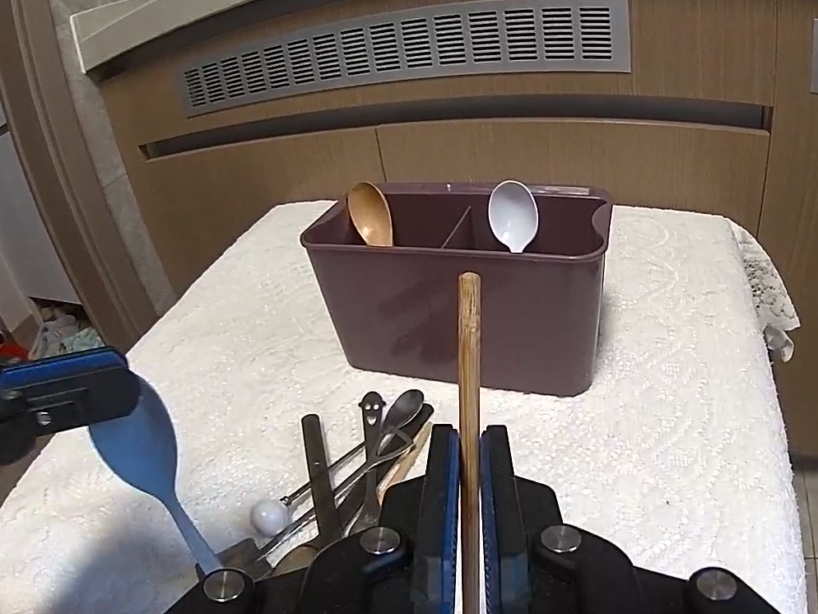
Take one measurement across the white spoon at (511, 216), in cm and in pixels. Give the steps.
Physical size ≈ 3.3 cm
Edges: (488, 216), (538, 216)
Size in the image = 538 − 488 = 50 px
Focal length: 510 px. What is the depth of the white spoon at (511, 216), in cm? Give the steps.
Distance = focal length × physical size ÷ size in the image = 510 × 3.3 ÷ 50 = 33.7 cm
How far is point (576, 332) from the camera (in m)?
0.29
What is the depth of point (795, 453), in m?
0.69
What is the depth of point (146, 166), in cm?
69.2
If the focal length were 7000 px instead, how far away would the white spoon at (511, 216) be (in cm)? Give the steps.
Distance = focal length × physical size ÷ size in the image = 7000 × 3.3 ÷ 50 = 462.0 cm
